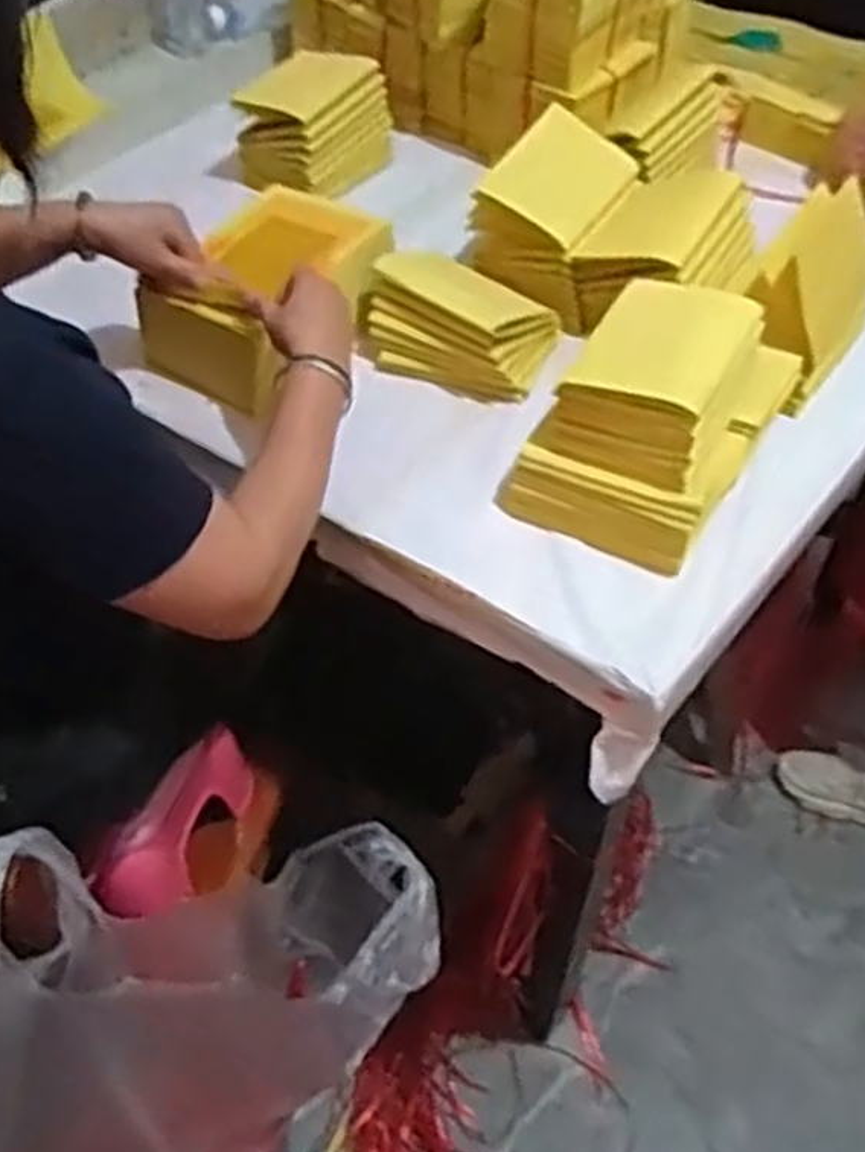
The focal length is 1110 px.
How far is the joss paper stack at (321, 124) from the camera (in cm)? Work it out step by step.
Opposite edges: (234, 107), (389, 108)
Actual size ~ 18.7 cm
Apparent size = sqrt((389 - 234)**2 + (108 - 107)**2) = 155 px
Distance from the camera = focal length * actual size / apparent size = 1110 * 18.7 / 155 = 133.9 cm
